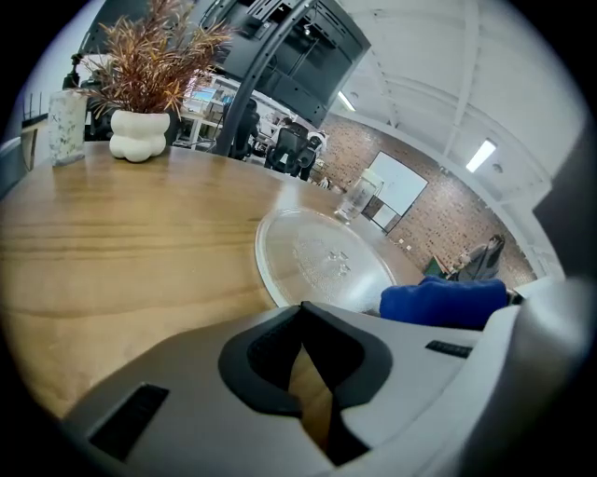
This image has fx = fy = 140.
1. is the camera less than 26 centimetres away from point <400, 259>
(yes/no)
no
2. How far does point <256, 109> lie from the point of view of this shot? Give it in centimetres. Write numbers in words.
one hundred thirty-four centimetres
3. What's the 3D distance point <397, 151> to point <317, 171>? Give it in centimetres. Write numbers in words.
two hundred twenty-eight centimetres
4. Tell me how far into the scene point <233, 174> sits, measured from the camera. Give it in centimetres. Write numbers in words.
twenty-seven centimetres
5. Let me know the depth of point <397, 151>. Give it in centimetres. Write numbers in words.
two hundred eighty-two centimetres
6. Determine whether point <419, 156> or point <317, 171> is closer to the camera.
point <419, 156>
